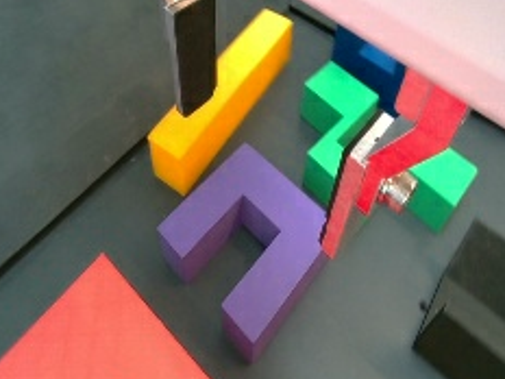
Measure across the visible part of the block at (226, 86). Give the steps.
Physical size ~ 19.8 cm
Edge pixels: (158, 177), (280, 16)
Apparent size = sqrt((280 - 158)**2 + (177 - 16)**2) = 202 px
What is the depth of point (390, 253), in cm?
28.7
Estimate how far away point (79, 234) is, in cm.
29.2
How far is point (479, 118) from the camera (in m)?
0.366
